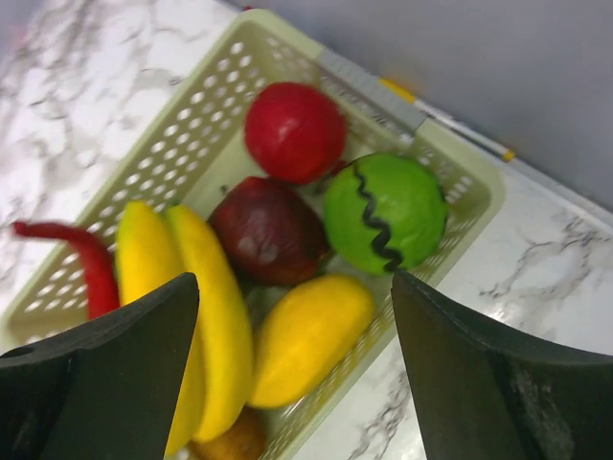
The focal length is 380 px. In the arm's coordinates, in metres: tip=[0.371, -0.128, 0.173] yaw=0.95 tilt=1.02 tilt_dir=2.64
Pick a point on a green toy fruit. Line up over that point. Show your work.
Green toy fruit: at (384, 203)
Where the gripper would land: (332, 283)
Error right in the image ≈ 0.037 m
Error up in the image ≈ 0.045 m
Image right, in the arm's axes = (cos(yaw), sin(yaw)) = (cos(0.95), sin(0.95)) = (0.582, 0.813)
Image up, in the arm's axes = (-sin(yaw), cos(yaw)) = (-0.813, 0.582)
Move = error right × image right + error up × image up = 0.037 × (0.582, 0.813) + 0.045 × (-0.813, 0.582) = (-0.015, 0.056) m
New position = tip + move = (0.371, -0.128) + (-0.015, 0.056) = (0.356, -0.072) m
Distance to move = √((-0.015)² + 0.056²) = 0.058 m
Lined up before moving (within 0.02 m)? 0.058 ≥ 0.02, so no
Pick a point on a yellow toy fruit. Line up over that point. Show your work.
Yellow toy fruit: at (147, 258)
Where the gripper would land: (332, 283)
Error right in the image ≈ -0.092 m
Error up in the image ≈ 0.014 m
Image right, in the arm's axes = (cos(yaw), sin(yaw)) = (cos(0.95), sin(0.95)) = (0.582, 0.813)
Image up, in the arm's axes = (-sin(yaw), cos(yaw)) = (-0.813, 0.582)
Move = error right × image right + error up × image up = -0.092 × (0.582, 0.813) + 0.014 × (-0.813, 0.582) = (-0.065, -0.067) m
New position = tip + move = (0.371, -0.128) + (-0.065, -0.067) = (0.306, -0.195) m
Distance to move = √((-0.065)² + (-0.067)²) = 0.093 m
Lined up before moving (within 0.02 m)? 0.093 ≥ 0.02, so no
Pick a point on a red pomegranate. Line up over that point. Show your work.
Red pomegranate: at (294, 125)
Where the gripper would land: (332, 283)
Error right in the image ≈ -0.018 m
Error up in the image ≈ 0.101 m
Image right, in the arm's axes = (cos(yaw), sin(yaw)) = (cos(0.95), sin(0.95)) = (0.582, 0.813)
Image up, in the arm's axes = (-sin(yaw), cos(yaw)) = (-0.813, 0.582)
Move = error right × image right + error up × image up = -0.018 × (0.582, 0.813) + 0.101 × (-0.813, 0.582) = (-0.093, 0.044) m
New position = tip + move = (0.371, -0.128) + (-0.093, 0.044) = (0.278, -0.084) m
Distance to move = √((-0.093)² + 0.044²) = 0.103 m
Lined up before moving (within 0.02 m)? 0.103 ≥ 0.02, so no
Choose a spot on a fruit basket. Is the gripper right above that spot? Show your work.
Fruit basket: at (190, 157)
Where the gripper would land: (332, 283)
Error right in the image ≈ -0.115 m
Error up in the image ≈ 0.102 m
Image right, in the arm's axes = (cos(yaw), sin(yaw)) = (cos(0.95), sin(0.95)) = (0.582, 0.813)
Image up, in the arm's axes = (-sin(yaw), cos(yaw)) = (-0.813, 0.582)
Move = error right × image right + error up × image up = -0.115 × (0.582, 0.813) + 0.102 × (-0.813, 0.582) = (-0.150, -0.034) m
New position = tip + move = (0.371, -0.128) + (-0.150, -0.034) = (0.221, -0.162) m
Distance to move = √((-0.150)² + (-0.034)²) = 0.154 m
Lined up (within 0.02 m)? 0.154 ≥ 0.02, so no
